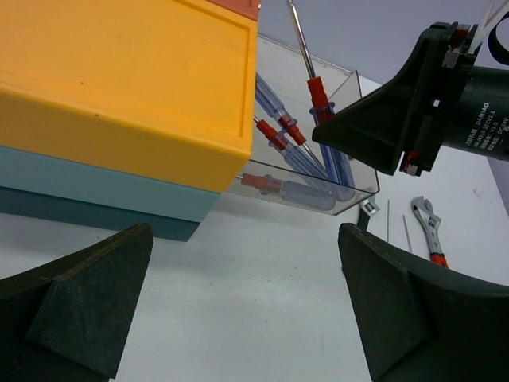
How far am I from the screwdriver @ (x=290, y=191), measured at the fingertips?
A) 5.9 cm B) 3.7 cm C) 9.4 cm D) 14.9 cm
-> D
